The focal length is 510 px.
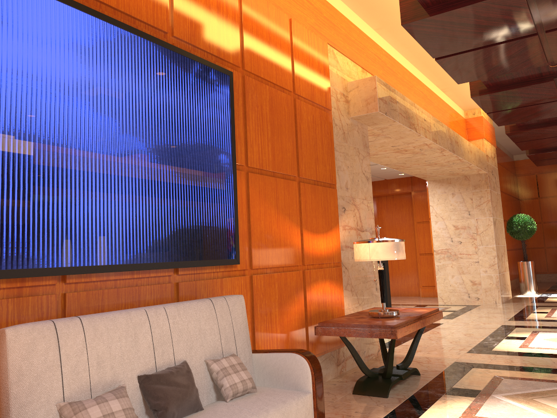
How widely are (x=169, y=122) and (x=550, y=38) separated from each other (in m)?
4.22

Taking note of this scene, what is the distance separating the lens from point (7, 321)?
2316mm

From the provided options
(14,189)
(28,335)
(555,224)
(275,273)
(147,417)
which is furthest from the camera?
(555,224)

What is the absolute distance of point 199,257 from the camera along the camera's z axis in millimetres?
3345

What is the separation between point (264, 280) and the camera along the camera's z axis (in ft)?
13.2

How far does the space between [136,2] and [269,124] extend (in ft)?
5.04

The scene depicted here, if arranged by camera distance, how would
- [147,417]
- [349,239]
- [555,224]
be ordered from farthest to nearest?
[555,224], [349,239], [147,417]

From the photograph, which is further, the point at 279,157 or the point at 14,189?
the point at 279,157

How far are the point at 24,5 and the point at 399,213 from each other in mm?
12046

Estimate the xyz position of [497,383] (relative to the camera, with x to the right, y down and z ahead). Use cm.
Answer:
(189, 150, 446)

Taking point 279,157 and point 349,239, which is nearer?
point 279,157

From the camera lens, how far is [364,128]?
619 centimetres

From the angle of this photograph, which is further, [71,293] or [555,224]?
[555,224]

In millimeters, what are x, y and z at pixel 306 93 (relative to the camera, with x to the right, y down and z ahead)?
(272, -1132, 4919)

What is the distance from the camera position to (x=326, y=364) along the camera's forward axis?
15.9ft

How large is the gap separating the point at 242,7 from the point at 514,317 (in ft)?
22.7

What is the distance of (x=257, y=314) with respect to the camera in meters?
3.92

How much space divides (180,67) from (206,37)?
1.58 ft

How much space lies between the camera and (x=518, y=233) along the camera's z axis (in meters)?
12.4

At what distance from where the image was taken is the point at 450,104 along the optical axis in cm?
1016

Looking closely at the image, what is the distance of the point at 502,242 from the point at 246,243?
9168 mm

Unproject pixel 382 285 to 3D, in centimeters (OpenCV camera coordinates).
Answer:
(92, 67, 451)

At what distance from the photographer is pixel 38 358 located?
84.3 inches
